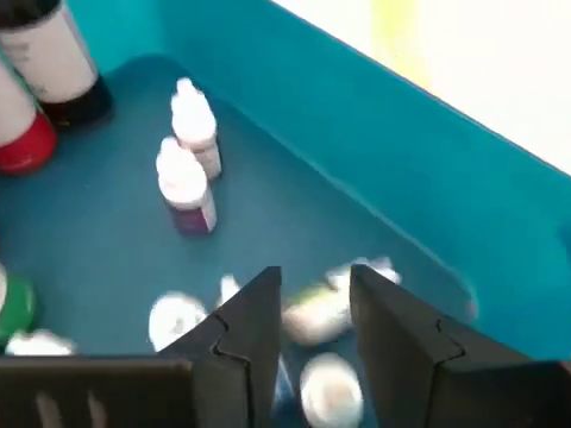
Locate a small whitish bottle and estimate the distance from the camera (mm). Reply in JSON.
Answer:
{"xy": [319, 312], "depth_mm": 138}

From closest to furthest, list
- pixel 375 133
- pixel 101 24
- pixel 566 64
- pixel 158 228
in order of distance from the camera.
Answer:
pixel 375 133, pixel 158 228, pixel 101 24, pixel 566 64

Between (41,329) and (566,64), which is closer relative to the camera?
(41,329)

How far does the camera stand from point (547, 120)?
0.209m

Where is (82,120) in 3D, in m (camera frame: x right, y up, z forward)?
(-0.105, 0.048, 0.198)

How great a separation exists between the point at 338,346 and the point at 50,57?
0.563 feet

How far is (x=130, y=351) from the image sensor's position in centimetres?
15.1

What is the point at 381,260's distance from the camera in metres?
0.169

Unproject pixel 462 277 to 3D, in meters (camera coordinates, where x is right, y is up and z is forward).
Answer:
(0.075, -0.027, 0.164)

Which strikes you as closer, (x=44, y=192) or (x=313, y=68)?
(x=313, y=68)

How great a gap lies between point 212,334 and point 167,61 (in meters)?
0.207

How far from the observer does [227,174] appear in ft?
0.629

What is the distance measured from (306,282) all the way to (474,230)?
69mm

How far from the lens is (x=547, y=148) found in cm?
20.0

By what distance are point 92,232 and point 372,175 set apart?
13.0 centimetres

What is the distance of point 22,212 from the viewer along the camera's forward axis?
18.1cm

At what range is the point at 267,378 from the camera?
78 millimetres

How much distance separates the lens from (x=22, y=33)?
6.01 inches
